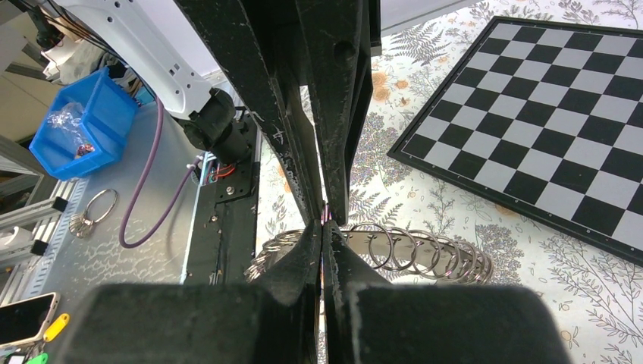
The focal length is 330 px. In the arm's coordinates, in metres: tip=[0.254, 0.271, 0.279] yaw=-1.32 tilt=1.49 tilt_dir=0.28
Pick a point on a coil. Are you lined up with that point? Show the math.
Coil: pixel (459, 258)
Going straight down, the gripper lands at: (409, 332)
Error right in the picture ≈ 0.066 m
Error up in the picture ≈ 0.071 m
Picture right, in the arm's axes = (cos(yaw), sin(yaw)) = (cos(-1.32), sin(-1.32)) = (0.248, -0.969)
Picture up, in the arm's axes = (-sin(yaw), cos(yaw)) = (0.969, 0.248)
Move = error right · picture right + error up · picture up = 0.066 · (0.248, -0.969) + 0.071 · (0.969, 0.248) = (0.085, -0.046) m
Goal = tip + move = (0.254, 0.271) + (0.085, -0.046) = (0.339, 0.225) m
Distance to move = √(0.085² + (-0.046)²) = 0.097 m
Lined up (within 0.02 m)? 0.097 ≥ 0.02, so no
